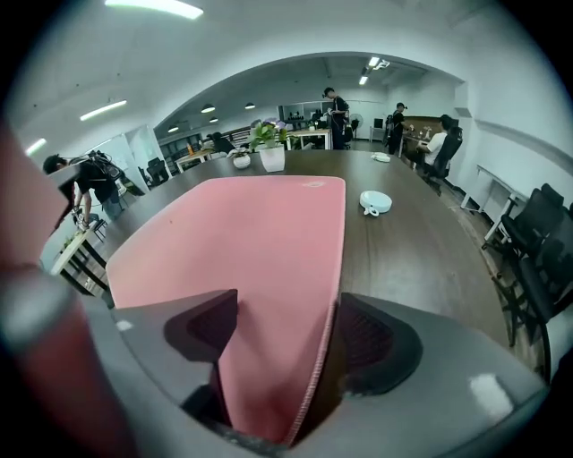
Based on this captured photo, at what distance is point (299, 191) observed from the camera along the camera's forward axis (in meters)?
0.25

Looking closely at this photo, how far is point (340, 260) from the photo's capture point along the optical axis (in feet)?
0.42

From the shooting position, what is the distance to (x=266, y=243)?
15.7cm

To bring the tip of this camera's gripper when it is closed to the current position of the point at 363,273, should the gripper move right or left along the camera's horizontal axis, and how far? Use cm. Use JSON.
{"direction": "right", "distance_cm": 8.0}

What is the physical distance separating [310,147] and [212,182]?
407.2 centimetres

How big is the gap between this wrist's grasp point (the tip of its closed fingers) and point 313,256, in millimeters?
48

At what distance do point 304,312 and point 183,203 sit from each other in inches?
14.51

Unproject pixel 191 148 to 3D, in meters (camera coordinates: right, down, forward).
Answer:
(-1.826, -1.444, 1.955)

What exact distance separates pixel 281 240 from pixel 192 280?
112mm

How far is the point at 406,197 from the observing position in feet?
0.69

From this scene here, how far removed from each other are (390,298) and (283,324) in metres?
0.10

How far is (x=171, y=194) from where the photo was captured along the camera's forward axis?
419 mm

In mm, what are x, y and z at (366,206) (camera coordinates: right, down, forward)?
(121, -31, 193)

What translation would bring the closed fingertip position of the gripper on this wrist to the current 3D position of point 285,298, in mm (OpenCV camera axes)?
(3, 9, 0)

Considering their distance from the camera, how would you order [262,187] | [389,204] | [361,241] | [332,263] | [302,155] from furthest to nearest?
[302,155]
[262,187]
[389,204]
[361,241]
[332,263]

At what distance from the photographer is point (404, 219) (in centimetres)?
16.8

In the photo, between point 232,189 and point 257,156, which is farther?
point 257,156

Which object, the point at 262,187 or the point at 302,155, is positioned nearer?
the point at 262,187

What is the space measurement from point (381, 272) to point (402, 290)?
0.088 ft

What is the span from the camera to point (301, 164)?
42.2cm

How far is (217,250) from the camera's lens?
0.513 feet

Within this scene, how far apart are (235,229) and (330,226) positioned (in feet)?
0.43

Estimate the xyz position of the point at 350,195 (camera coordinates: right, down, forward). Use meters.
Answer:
(0.114, -0.057, 0.235)

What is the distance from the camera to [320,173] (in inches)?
13.15

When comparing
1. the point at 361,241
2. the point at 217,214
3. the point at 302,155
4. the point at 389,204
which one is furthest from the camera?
the point at 302,155
